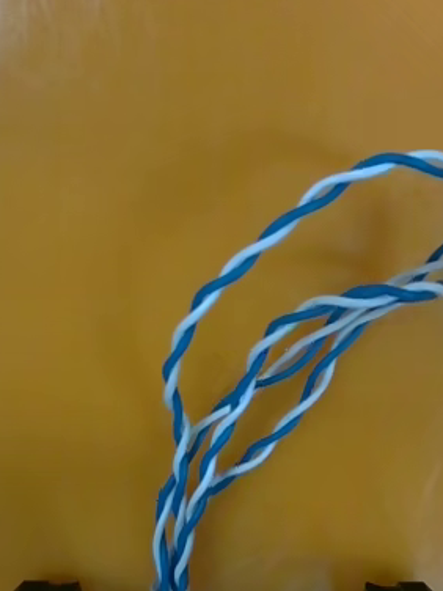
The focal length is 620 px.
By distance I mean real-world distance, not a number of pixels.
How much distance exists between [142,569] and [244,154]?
6.8 centimetres

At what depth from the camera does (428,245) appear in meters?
0.089

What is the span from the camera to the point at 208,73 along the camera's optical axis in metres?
0.084

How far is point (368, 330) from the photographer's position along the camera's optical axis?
0.092 metres

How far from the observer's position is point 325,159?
0.284ft

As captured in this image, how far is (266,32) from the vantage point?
3.26 inches

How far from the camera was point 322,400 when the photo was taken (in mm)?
94

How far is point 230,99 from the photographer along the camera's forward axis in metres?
0.085

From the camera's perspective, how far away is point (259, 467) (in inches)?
3.80

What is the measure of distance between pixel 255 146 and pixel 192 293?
2.3cm

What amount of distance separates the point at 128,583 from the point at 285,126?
0.076 metres

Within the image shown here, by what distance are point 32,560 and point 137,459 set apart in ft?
0.083

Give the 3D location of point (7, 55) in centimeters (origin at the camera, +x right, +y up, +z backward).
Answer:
(-2.9, 3.2, -8.3)

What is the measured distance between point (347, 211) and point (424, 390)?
0.030 m

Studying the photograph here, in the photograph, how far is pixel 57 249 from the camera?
8.9 cm

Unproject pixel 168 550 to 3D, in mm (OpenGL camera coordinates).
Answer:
(-8, -39, -95)

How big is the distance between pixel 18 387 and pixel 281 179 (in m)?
0.050

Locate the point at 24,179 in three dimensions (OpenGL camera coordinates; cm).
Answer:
(-2.7, 1.6, -8.7)
